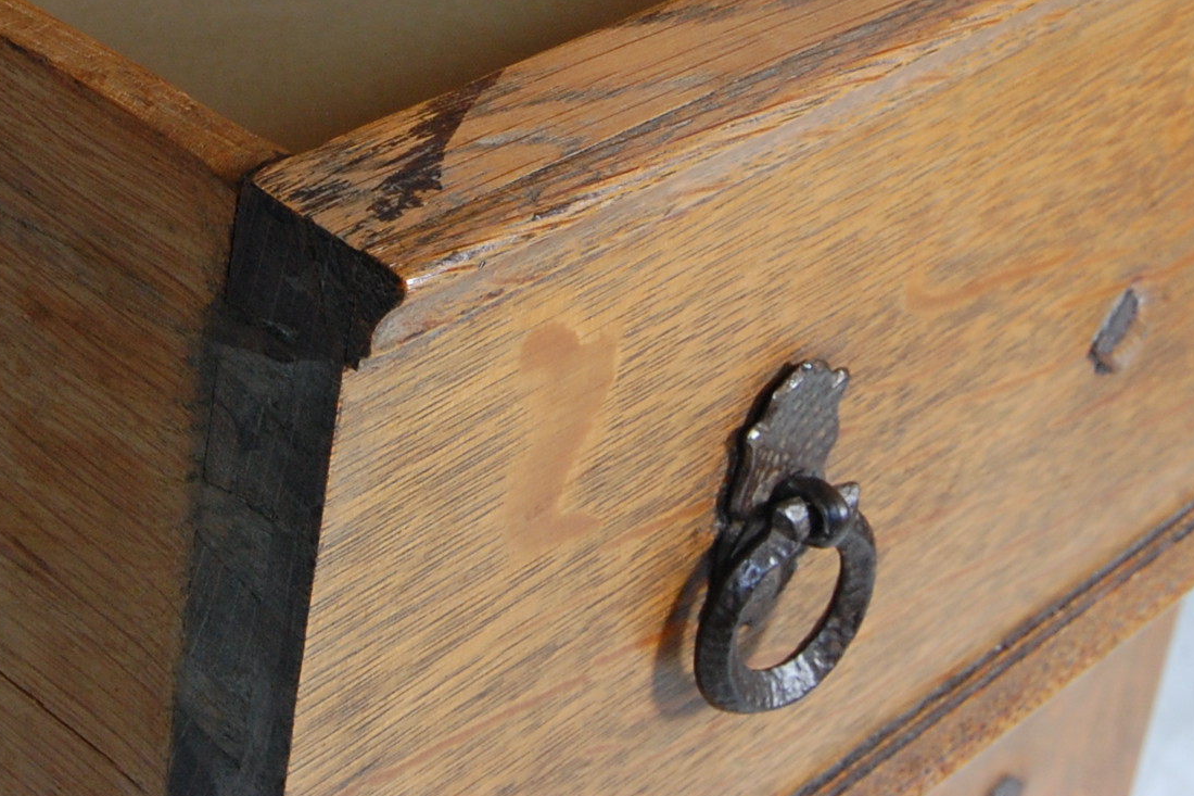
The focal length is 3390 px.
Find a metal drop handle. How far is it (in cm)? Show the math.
Pixel: (779, 542)
Edge pixels: (757, 711), (811, 363)
Span in the image = sqrt((811 - 757)**2 + (711 - 363)**2) = 352 px
True span ~ 8.8 cm
Distance from the camera = focal length * true span / span in the image = 3390 * 8.8 / 352 = 84.8 cm
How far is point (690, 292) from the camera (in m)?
0.787
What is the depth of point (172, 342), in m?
0.745
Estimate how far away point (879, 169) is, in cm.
82.4
